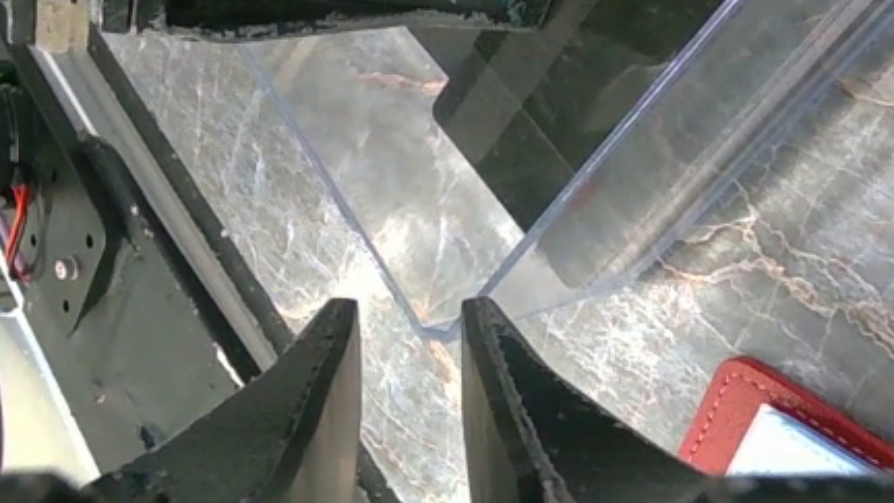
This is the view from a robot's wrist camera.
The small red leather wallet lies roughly 0.08 meters from the fingertips.
